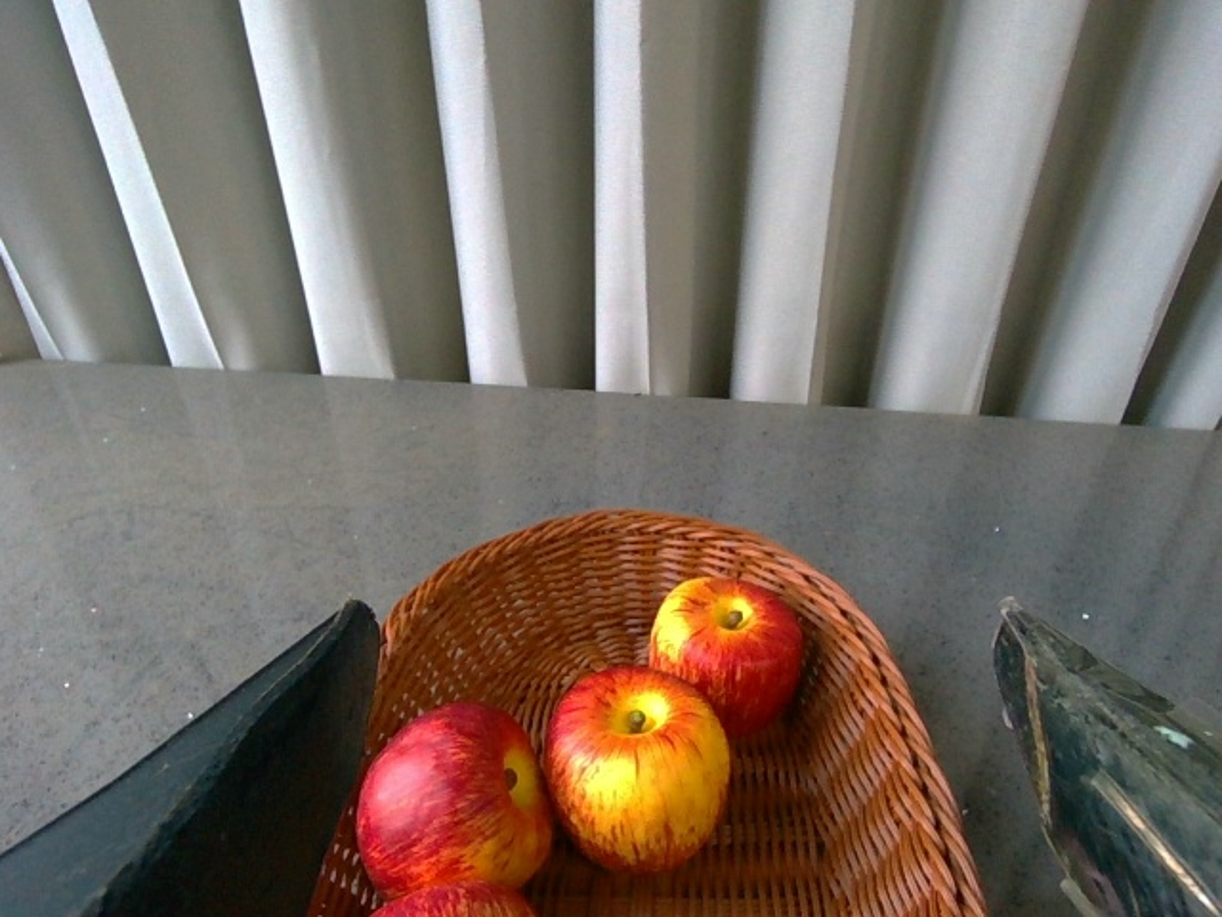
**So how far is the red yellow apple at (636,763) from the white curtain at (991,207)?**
around 51.4 centimetres

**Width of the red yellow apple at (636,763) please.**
around 6.9 centimetres

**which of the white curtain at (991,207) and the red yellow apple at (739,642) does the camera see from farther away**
the white curtain

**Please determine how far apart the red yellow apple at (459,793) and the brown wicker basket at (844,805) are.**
around 16.1 centimetres

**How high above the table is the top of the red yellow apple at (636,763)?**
around 8.1 centimetres

